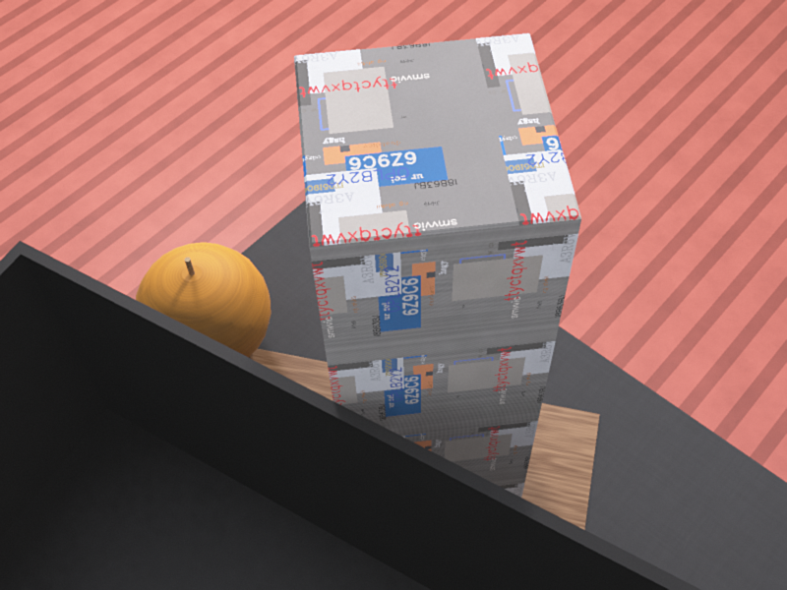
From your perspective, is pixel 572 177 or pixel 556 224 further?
pixel 572 177

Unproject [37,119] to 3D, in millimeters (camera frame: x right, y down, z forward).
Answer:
(-578, -285, 1613)

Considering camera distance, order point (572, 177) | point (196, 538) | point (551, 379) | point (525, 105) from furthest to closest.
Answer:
point (572, 177) > point (551, 379) > point (196, 538) > point (525, 105)

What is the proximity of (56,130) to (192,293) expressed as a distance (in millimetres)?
1293

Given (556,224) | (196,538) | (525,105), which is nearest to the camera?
(556,224)

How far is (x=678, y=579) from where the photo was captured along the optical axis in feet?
0.919

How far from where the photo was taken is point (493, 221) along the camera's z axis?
25.1 centimetres

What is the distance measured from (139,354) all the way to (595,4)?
1.540 metres

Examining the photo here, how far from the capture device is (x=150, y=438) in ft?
1.438

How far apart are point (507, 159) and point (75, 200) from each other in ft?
4.459

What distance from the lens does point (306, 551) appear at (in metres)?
0.408

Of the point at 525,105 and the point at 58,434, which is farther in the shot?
the point at 58,434

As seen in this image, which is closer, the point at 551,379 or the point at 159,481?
the point at 159,481

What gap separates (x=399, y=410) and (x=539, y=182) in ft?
0.337

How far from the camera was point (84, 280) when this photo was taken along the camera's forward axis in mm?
343

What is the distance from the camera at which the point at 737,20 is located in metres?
1.709

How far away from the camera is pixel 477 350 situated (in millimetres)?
300

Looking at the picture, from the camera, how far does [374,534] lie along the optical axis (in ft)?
1.252

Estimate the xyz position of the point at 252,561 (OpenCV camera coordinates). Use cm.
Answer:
(-5.8, 10.9, 40.6)

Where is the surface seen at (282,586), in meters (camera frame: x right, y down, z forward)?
(-0.045, 0.117, 0.400)

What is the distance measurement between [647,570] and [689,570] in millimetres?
135

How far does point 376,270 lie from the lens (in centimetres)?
26.0

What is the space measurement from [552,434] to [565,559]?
0.139 metres
